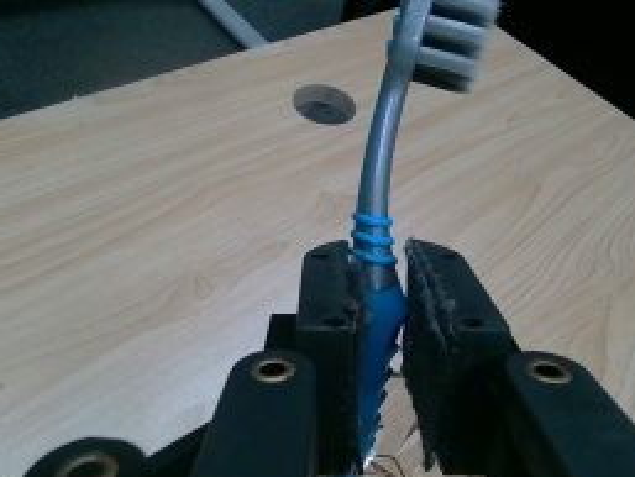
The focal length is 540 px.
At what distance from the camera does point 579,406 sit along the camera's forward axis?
6.1cm

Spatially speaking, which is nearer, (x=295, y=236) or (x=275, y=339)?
(x=275, y=339)

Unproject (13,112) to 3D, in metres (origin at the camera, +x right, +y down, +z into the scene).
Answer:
(-0.694, -0.287, 1.233)

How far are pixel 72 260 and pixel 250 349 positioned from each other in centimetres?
10.9

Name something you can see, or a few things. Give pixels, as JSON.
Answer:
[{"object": "blue-and-grey plastic toothbrush", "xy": [384, 194]}]

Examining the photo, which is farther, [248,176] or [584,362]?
[248,176]

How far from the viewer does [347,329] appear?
0.075 meters

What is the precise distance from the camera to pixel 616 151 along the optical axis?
44.4cm

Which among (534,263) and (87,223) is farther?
(534,263)

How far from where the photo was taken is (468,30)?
0.318 ft

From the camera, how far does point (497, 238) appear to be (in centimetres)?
35.6

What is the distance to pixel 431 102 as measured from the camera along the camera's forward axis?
0.440m

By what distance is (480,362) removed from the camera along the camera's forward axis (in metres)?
0.074

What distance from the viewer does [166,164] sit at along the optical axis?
34.6cm

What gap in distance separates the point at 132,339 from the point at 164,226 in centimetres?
7.5

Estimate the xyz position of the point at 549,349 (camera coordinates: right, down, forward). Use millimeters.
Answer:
(135, 65, 306)

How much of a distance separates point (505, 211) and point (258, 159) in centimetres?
17.5
